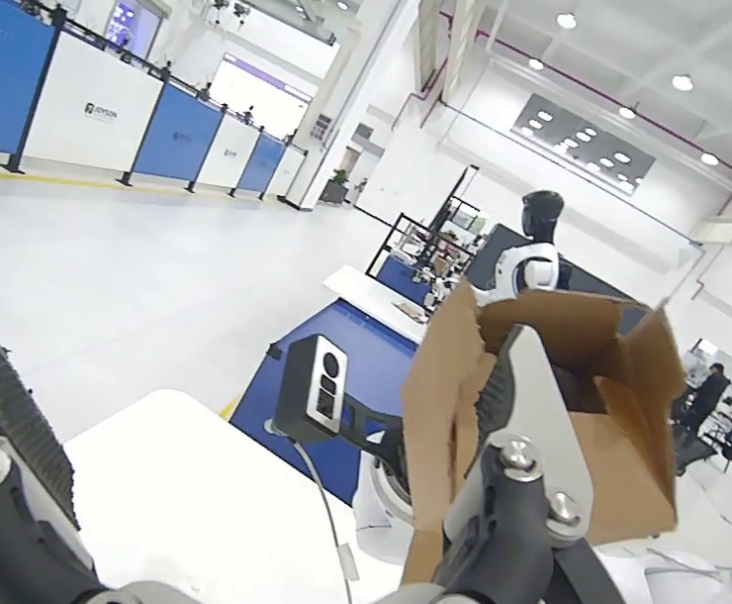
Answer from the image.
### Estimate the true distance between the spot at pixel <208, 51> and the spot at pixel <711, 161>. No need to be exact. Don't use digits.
twenty-three feet

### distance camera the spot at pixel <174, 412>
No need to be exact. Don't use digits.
two feet

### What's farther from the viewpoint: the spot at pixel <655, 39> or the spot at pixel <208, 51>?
the spot at pixel <208, 51>

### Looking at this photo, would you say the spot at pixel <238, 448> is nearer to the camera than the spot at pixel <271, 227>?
yep

